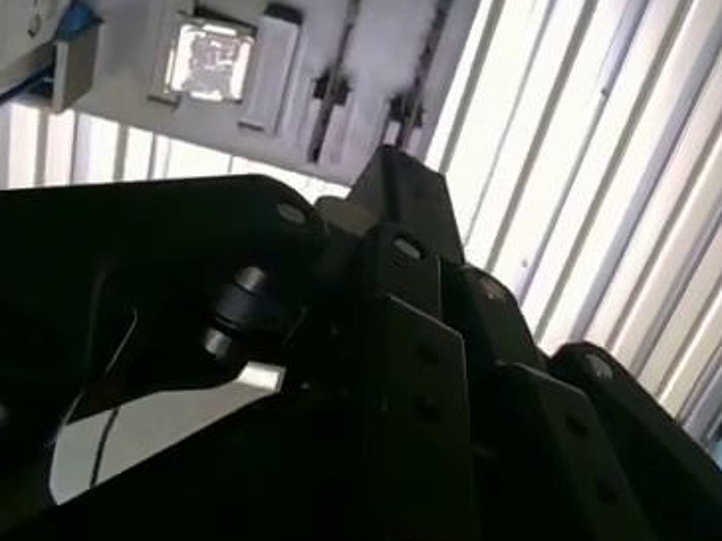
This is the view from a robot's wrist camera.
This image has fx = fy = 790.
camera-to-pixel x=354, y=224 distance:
5 inches
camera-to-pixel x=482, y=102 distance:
14 inches
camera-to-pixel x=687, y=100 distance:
14 inches
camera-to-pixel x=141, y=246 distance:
4 inches
